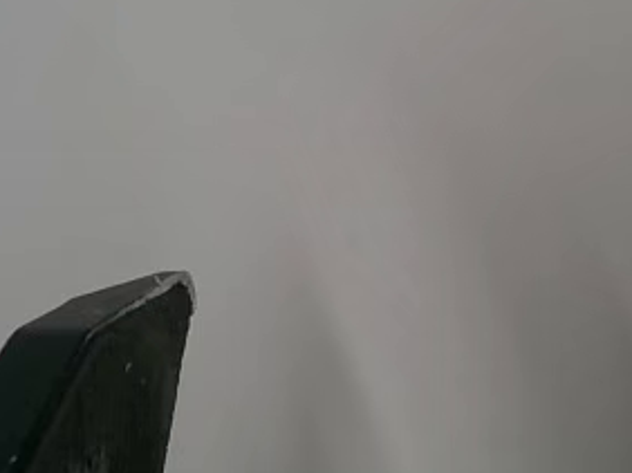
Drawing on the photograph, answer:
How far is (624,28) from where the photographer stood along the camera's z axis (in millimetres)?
147

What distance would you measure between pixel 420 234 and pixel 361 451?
3.6 centimetres

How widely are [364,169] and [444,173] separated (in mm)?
14

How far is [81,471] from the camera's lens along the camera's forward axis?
0.238 ft

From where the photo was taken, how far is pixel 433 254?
144 millimetres

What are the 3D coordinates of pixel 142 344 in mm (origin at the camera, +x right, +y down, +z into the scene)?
(-16, 10, 86)

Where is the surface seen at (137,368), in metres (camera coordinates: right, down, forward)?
(-0.016, 0.012, 0.085)

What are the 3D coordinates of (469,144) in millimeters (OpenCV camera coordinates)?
(26, -16, 148)

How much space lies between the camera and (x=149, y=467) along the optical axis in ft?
0.28

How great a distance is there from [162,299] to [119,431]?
1.6 cm

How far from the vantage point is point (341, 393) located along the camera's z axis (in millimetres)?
140

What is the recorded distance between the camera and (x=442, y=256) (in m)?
0.14

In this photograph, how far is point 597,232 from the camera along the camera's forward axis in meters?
0.14

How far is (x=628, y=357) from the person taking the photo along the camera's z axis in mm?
129

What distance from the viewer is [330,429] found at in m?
0.14

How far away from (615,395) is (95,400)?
82 millimetres

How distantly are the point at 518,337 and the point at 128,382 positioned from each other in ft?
0.24

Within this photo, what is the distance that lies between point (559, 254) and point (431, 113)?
34mm
